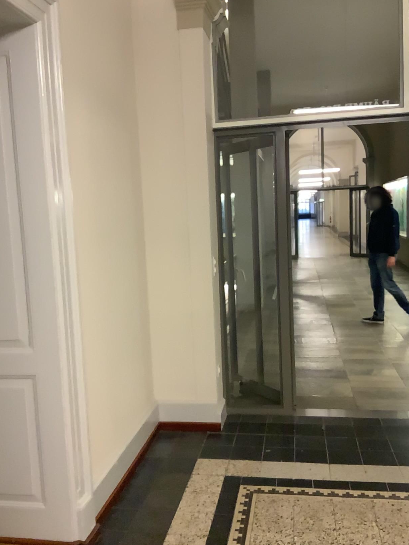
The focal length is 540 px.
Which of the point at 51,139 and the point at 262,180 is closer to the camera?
the point at 51,139

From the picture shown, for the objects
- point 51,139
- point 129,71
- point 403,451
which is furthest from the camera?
point 129,71

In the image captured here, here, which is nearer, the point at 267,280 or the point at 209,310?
the point at 209,310

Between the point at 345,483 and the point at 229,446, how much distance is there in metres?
0.82

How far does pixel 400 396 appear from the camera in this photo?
424 cm

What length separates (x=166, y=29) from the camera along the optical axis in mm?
3574

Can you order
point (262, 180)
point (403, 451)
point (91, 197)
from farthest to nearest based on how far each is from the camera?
point (262, 180)
point (403, 451)
point (91, 197)

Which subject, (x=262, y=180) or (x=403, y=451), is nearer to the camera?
(x=403, y=451)

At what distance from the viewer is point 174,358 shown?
3873 mm

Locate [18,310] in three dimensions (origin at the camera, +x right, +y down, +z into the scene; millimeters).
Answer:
(-837, 172, 2418)

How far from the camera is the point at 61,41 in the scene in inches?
97.9

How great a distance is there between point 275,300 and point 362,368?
1417 mm

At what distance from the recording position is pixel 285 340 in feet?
13.3

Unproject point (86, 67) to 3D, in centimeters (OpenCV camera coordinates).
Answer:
(-62, -109, 283)

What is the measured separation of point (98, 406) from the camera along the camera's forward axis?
279 centimetres

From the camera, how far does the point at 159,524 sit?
2.68 metres

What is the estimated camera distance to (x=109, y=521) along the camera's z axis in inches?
107

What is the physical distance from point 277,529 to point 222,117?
2.79 metres

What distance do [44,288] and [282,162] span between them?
87.2 inches

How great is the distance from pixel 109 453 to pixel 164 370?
3.64 ft

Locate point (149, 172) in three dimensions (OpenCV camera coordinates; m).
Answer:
(-0.38, -0.70, 3.73)

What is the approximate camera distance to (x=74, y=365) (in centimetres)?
244

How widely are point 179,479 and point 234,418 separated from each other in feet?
3.06
